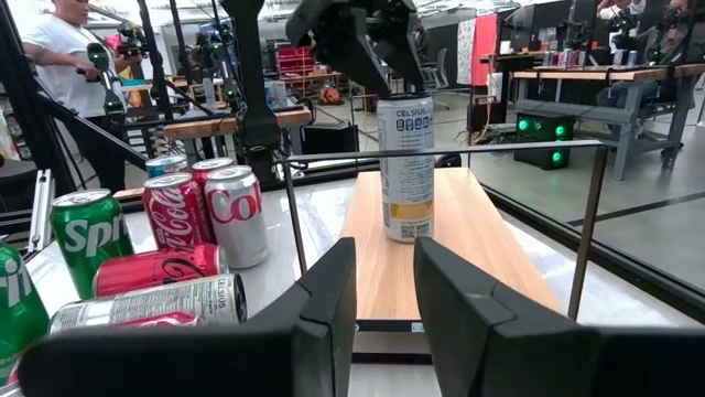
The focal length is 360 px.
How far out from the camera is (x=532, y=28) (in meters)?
3.53

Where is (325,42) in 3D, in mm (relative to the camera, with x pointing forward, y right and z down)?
(320, -22, -141)

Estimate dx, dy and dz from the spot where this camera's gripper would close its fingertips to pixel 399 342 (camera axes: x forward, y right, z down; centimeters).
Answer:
(17.9, 2.9, 9.6)

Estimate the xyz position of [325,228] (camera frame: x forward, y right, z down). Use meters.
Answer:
(0.557, -0.038, 0.045)

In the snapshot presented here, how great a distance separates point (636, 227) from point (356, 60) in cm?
266.5

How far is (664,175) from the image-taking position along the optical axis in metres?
2.99

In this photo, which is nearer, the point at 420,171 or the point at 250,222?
the point at 420,171

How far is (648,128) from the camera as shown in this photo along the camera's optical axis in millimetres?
3140

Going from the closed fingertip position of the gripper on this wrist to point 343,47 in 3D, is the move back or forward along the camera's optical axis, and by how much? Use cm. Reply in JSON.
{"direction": "forward", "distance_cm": 20.8}

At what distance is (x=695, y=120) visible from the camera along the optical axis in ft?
12.54

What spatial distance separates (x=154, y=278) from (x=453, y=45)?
4.64m

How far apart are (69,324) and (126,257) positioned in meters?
0.10

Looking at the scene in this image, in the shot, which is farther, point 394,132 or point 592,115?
point 592,115

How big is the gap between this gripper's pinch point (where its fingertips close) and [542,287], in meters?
0.24

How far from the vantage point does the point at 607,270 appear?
1.270 feet

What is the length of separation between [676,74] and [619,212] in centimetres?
98.5

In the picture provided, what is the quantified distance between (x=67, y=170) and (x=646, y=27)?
3.72 m

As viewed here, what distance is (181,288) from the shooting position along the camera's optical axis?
0.33m

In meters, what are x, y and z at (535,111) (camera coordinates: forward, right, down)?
(3.503, 1.829, -0.863)

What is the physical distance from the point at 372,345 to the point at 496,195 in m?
0.39

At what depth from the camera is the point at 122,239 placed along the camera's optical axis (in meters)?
0.41

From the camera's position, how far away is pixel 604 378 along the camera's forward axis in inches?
1.46

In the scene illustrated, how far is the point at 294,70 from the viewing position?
427.9 centimetres

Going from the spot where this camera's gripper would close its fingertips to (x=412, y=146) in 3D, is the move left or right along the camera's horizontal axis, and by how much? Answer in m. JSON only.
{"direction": "right", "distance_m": 0.048}

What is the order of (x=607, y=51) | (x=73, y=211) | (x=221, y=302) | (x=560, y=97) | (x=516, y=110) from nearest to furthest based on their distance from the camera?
(x=221, y=302) < (x=73, y=211) < (x=607, y=51) < (x=560, y=97) < (x=516, y=110)

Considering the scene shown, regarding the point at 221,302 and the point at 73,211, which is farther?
the point at 73,211

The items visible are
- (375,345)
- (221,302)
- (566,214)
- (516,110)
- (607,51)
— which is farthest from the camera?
(516,110)
